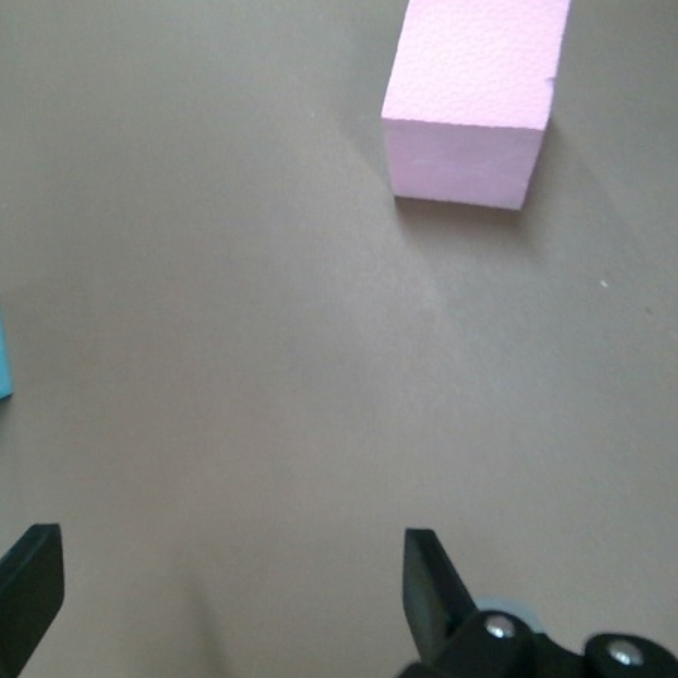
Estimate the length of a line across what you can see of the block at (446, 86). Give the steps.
Physical size ≈ 6.1 cm
Edge pixels: (391, 76), (550, 105)
Size in the image = √((550 - 391)² + (105 - 76)²) = 162 px
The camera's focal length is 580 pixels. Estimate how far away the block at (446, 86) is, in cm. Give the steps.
Depth = focal length × physical size / size in the image = 580 × 6.1 / 162 = 21.8 cm
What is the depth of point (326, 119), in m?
0.305
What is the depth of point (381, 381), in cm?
26.2
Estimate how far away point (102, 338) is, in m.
0.309
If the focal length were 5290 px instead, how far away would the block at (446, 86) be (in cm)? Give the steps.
Depth = focal length × physical size / size in the image = 5290 × 6.1 / 162 = 199.2 cm
